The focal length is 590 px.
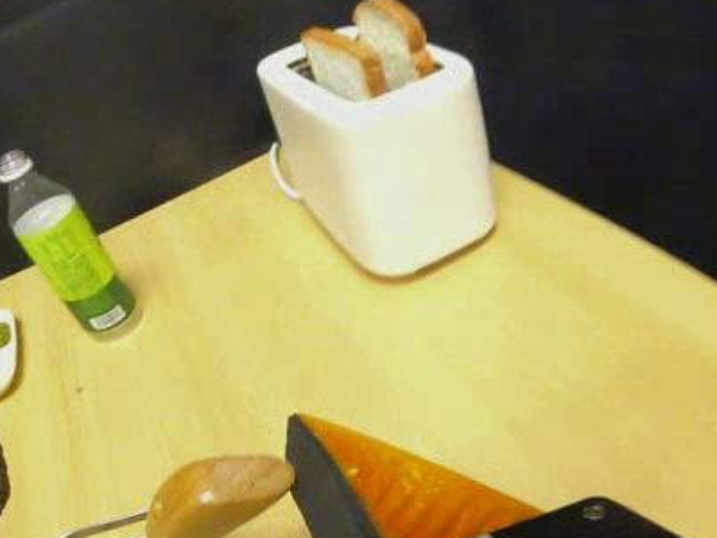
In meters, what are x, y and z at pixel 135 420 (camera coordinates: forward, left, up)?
(0.396, 0.157, -0.135)

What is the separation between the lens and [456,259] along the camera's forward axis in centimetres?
45.8

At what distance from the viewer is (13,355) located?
0.465m

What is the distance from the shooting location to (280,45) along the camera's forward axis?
26.48 inches

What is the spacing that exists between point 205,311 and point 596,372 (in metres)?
0.326

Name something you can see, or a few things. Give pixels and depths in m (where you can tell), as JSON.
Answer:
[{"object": "white toaster", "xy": [382, 149], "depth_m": 0.368}, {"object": "wooden spoon", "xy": [207, 517]}, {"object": "green bottle", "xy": [61, 246], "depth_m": 0.410}, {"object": "bare wooden table", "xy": [558, 361], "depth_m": 0.356}]

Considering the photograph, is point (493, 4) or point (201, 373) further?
point (493, 4)

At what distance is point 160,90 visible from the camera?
2.045ft

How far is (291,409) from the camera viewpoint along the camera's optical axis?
1.246 feet

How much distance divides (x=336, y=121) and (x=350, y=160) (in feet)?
0.107

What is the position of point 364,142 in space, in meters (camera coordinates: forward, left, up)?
(0.363, -0.006, 0.091)

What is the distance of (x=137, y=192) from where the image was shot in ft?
2.232

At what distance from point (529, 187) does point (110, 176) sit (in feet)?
1.613

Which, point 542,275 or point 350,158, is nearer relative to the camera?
point 350,158

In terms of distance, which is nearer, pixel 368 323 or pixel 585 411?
pixel 585 411

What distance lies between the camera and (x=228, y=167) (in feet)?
2.391

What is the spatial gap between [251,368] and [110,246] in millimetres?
309

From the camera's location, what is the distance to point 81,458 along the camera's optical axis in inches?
14.51
